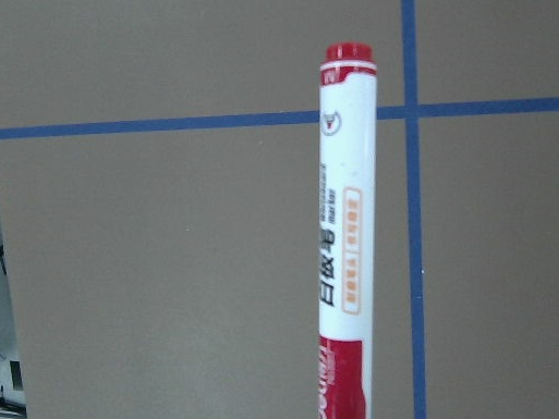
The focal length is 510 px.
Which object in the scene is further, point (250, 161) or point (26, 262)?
point (26, 262)

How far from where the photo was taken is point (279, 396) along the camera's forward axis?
1.484 feet

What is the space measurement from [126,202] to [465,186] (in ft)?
0.96

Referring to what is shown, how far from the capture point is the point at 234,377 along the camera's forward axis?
1.514ft

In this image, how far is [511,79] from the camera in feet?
1.18

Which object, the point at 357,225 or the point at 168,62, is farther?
the point at 168,62

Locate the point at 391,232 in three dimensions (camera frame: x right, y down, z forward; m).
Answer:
(0.090, 0.018, 0.402)

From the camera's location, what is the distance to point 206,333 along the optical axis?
462 mm

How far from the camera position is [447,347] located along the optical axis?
40.4 centimetres

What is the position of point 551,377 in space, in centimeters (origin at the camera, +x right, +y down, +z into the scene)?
(21.3, 13.1, 38.5)

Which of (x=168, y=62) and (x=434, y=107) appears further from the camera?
(x=168, y=62)

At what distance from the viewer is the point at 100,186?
0.47 meters

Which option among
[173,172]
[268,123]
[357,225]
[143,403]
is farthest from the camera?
[143,403]

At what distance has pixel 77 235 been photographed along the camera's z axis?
48.3cm

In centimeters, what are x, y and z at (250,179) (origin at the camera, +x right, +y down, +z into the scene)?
(-2.5, -2.6, 42.7)

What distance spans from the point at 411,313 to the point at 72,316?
1.049 feet

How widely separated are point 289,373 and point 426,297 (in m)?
0.14

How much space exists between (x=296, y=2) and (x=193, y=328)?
293 millimetres

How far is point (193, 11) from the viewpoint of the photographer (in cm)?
41.8

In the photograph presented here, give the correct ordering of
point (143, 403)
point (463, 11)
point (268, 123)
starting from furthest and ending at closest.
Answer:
point (143, 403) > point (268, 123) > point (463, 11)

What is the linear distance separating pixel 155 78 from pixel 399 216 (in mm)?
235

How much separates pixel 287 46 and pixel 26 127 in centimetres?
25.7

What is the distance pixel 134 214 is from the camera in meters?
0.46
